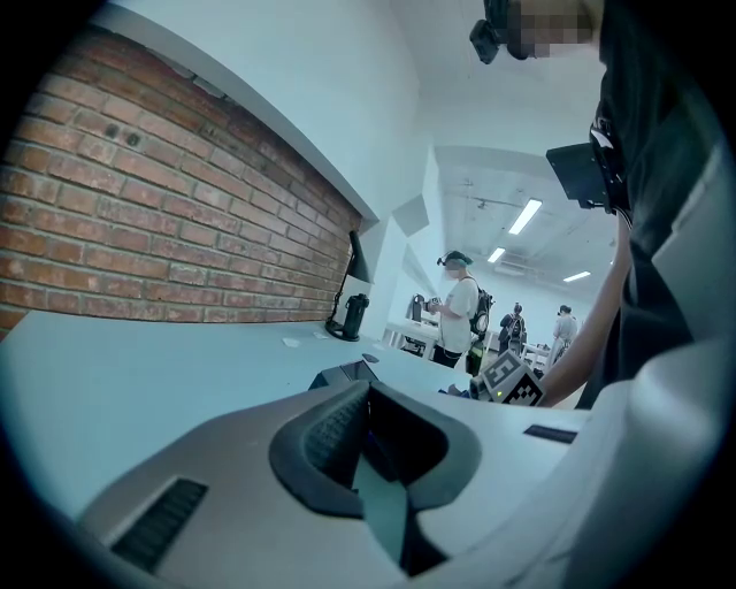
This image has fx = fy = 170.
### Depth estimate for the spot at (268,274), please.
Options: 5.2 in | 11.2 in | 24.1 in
24.1 in

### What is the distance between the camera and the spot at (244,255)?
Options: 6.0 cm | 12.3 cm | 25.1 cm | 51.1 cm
51.1 cm

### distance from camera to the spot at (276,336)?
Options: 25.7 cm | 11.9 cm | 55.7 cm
55.7 cm

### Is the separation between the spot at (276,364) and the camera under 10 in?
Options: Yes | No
No

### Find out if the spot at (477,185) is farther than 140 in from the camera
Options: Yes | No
No

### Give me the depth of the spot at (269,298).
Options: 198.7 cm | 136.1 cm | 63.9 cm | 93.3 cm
63.9 cm

